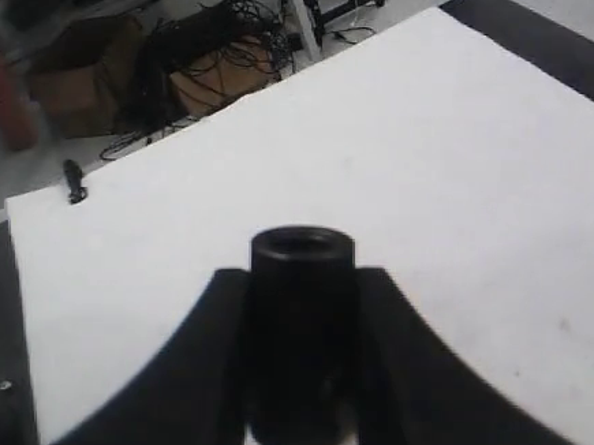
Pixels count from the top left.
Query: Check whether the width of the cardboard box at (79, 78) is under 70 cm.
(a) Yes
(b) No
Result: a
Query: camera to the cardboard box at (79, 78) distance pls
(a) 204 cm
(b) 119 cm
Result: a
